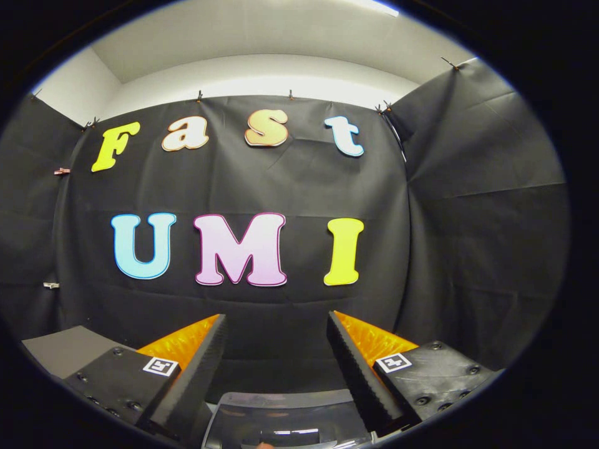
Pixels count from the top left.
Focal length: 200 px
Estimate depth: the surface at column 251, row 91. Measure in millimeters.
884

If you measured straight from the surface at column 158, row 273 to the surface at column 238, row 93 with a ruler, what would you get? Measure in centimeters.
111.6

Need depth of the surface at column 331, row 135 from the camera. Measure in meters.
0.912

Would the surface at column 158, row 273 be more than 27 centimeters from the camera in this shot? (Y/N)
Y

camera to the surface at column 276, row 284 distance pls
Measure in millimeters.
758

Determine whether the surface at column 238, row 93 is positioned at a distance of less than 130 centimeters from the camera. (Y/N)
Y

